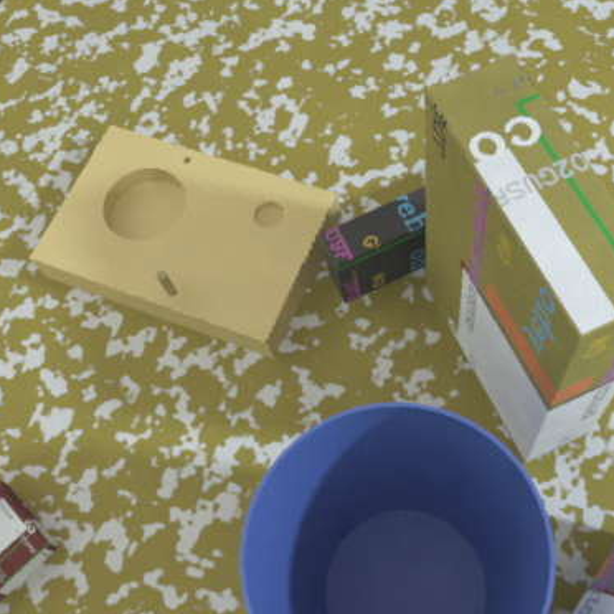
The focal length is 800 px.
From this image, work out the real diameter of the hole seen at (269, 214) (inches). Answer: 0.6 inches
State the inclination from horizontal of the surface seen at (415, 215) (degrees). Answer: 0 degrees
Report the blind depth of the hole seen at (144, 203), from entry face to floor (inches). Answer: 0.4 inches
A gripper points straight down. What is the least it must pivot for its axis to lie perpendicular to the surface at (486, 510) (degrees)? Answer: 82 degrees
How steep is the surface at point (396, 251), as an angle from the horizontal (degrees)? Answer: 90 degrees
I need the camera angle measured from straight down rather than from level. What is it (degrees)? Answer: 27 degrees
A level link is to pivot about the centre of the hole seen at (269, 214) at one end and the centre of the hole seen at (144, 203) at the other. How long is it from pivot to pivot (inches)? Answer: 2.5 inches
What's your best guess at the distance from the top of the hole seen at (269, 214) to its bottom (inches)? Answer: 0.2 inches
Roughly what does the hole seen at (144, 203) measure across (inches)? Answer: 1.7 inches
